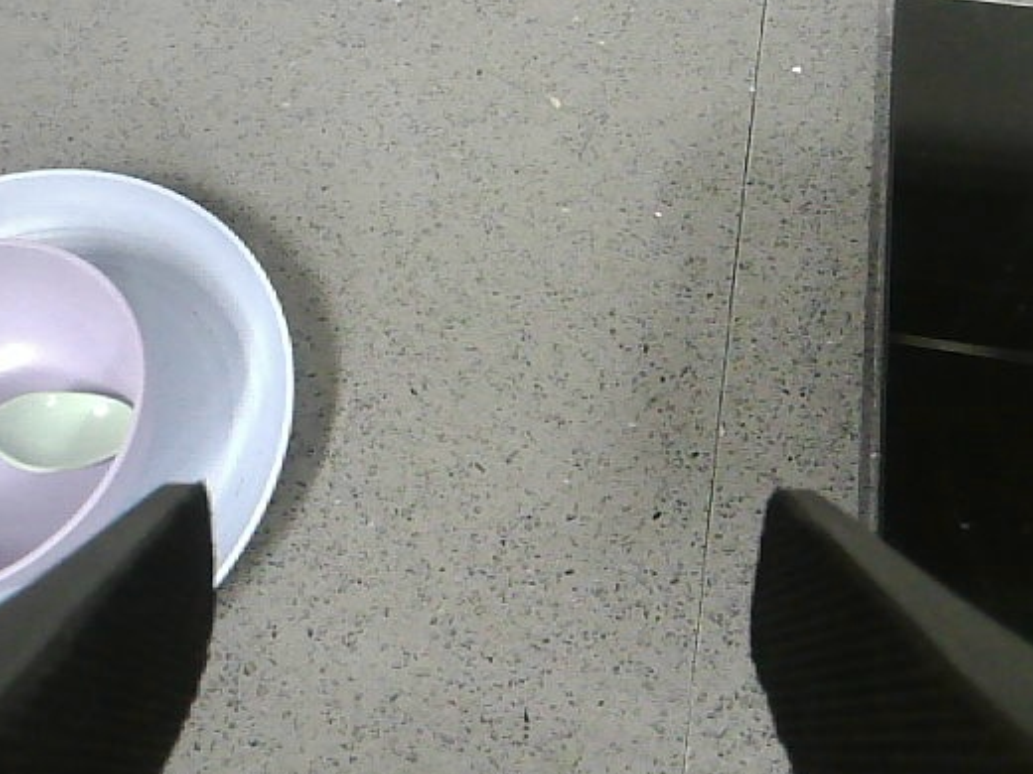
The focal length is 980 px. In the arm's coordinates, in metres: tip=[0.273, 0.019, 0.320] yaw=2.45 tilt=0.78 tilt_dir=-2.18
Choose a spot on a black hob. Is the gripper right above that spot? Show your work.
Black hob: at (1002, 487)
Spot straight below the gripper: (533, 678)
Error right in the image ~ 0.173 m
Error up in the image ~ 0.068 m
Image right, in the arm's axes = (cos(yaw), sin(yaw)) = (cos(2.45), sin(2.45)) = (-0.770, 0.638)
Image up, in the arm's axes = (-sin(yaw), cos(yaw)) = (-0.638, -0.770)
Move = error right * image right + error up * image up = 0.173 * (-0.770, 0.638) + 0.068 * (-0.638, -0.770) = (-0.177, 0.058) m
New position = tip + move = (0.273, 0.019) + (-0.177, 0.058) = (0.096, 0.077) m
Distance to move = sqrt((-0.177)**2 + 0.058**2) = 0.186 m
Lined up (within 0.02 m)? 0.186 >= 0.02, so no
